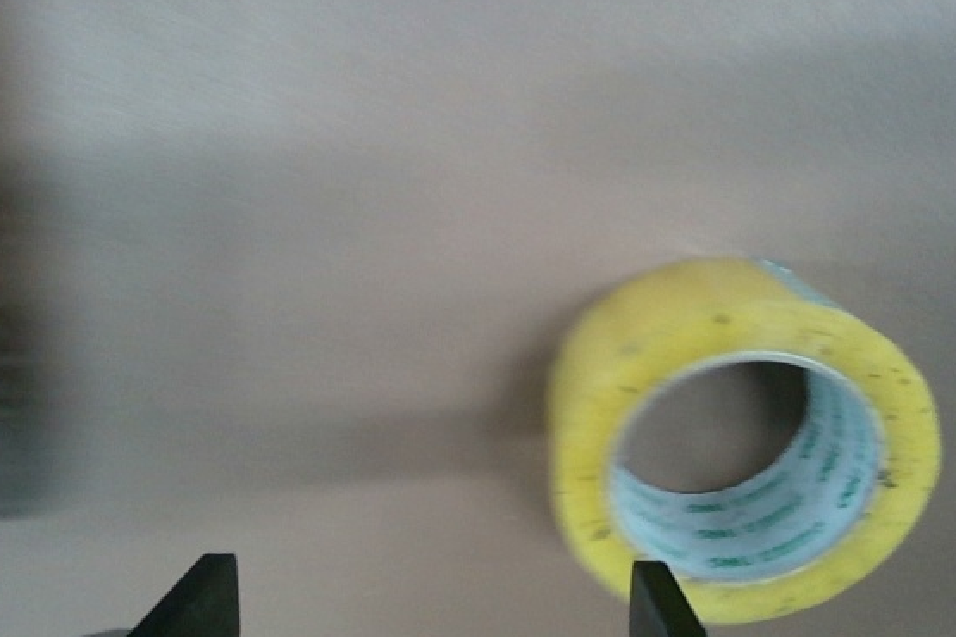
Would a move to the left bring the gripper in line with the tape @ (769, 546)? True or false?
false
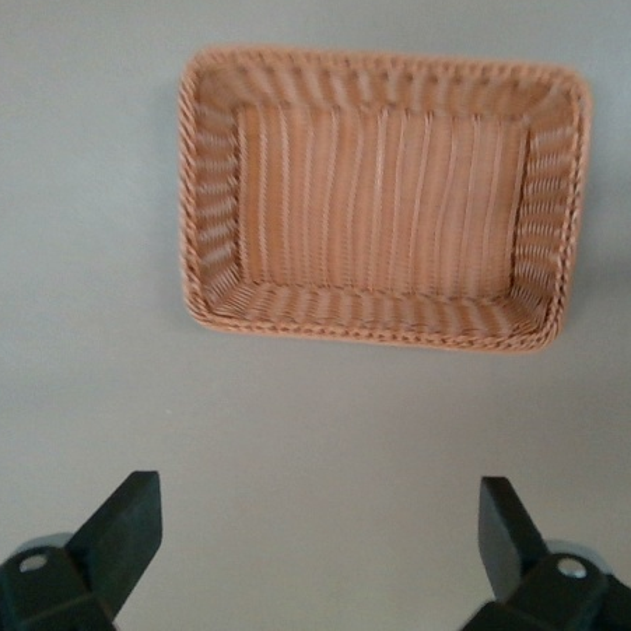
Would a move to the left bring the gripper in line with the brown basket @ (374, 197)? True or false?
false
